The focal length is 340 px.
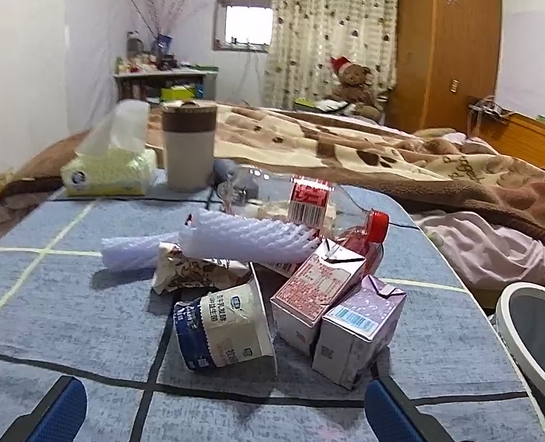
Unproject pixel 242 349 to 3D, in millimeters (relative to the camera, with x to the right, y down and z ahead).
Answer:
(-18, 80, 200)

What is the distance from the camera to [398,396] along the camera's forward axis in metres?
0.086

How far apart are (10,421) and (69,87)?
6.706ft

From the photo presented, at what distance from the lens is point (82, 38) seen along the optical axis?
1.664 meters

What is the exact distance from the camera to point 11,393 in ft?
0.504

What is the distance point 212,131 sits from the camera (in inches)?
19.28

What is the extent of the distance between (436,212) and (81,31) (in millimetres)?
2119

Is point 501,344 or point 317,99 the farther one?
point 317,99

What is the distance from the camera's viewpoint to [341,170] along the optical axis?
845 millimetres

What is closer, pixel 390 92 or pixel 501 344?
pixel 501 344

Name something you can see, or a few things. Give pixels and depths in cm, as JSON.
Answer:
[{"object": "brown-lidded tumbler", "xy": [188, 146], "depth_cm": 47.5}, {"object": "pink carton", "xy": [317, 289], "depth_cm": 22.2}, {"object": "tissue pack", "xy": [110, 170], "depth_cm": 45.1}, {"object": "red cap", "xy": [378, 227], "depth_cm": 28.9}, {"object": "blue-white yogurt cup", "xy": [226, 333], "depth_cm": 19.7}, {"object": "purple carton", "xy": [358, 338], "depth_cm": 19.3}]

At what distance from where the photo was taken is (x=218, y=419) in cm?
17.5

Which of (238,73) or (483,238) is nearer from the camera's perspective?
(483,238)

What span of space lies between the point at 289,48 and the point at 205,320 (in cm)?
273.5

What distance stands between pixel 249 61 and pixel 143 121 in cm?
244.1

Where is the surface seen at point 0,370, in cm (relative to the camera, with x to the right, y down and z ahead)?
(-19.5, 10.0, 16.7)

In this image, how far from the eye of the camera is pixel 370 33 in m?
2.417

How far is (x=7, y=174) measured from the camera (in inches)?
48.41
